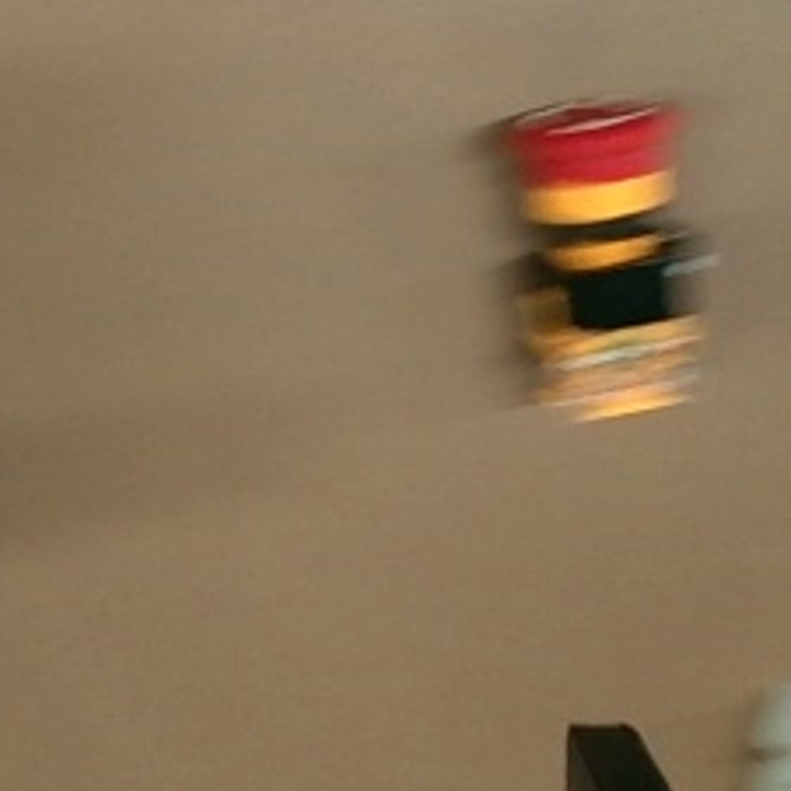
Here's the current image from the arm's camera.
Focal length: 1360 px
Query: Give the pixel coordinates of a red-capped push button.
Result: (x=600, y=260)
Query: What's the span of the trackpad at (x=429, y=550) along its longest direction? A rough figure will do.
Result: not visible
